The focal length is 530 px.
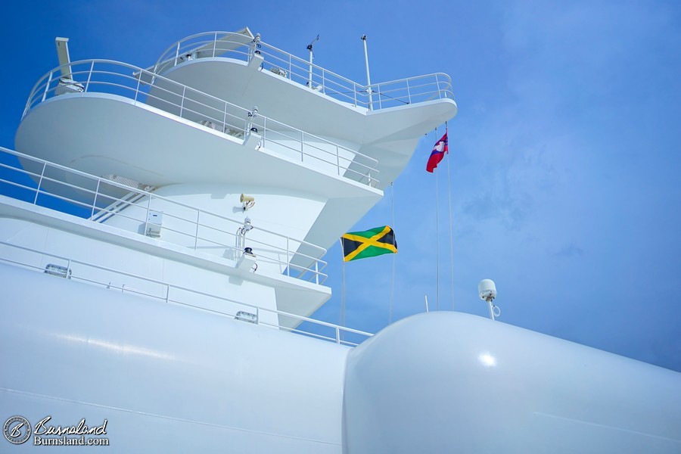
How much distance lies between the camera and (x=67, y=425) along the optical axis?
5.13 m

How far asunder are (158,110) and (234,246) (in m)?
3.20

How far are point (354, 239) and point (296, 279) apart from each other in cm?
241

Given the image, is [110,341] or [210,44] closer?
[110,341]

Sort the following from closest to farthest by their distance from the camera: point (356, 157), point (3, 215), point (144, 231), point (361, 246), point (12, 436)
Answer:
point (12, 436), point (3, 215), point (144, 231), point (361, 246), point (356, 157)

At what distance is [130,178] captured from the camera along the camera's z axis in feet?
38.6

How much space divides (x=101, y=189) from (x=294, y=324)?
218 inches

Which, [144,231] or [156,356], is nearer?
[156,356]

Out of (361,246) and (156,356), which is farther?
(361,246)

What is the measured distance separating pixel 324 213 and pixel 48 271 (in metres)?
7.44

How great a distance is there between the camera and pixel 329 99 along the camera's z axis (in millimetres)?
14109

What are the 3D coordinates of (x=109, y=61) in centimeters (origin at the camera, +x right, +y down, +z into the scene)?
(-500, -358, 1141)

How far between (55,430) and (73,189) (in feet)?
27.3

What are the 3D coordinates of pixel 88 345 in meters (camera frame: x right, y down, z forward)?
(-2.64, 1.24, 5.53)

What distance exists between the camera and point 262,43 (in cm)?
1381

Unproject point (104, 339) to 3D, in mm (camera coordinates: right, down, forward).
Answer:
(-2533, 1208, 5668)

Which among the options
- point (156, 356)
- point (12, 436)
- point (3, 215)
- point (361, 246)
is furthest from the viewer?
point (361, 246)

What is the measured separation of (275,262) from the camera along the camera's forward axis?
11.1 meters

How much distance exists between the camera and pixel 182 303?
29.6 feet

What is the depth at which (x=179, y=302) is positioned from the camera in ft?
29.3

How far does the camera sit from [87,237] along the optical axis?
909 centimetres

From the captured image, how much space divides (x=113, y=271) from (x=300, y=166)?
5998mm

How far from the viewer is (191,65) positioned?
13.1 metres
